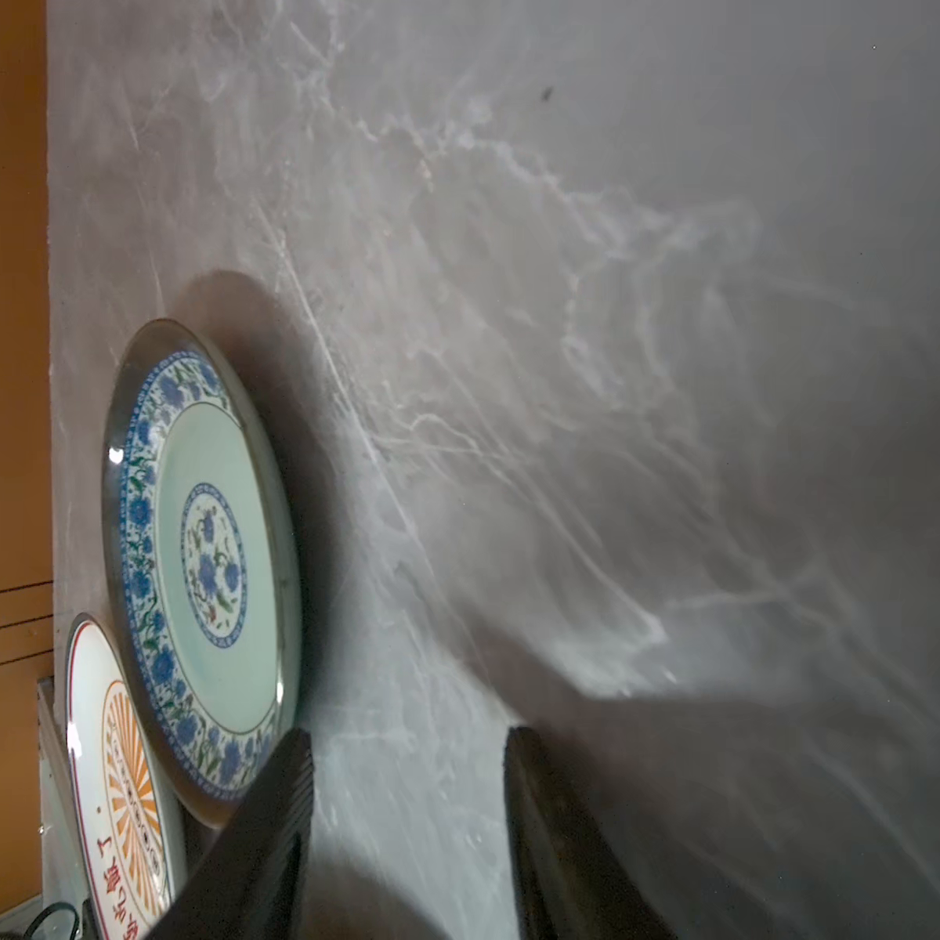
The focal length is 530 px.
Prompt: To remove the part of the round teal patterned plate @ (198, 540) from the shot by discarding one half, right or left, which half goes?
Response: left

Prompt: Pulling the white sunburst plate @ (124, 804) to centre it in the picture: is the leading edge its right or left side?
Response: right

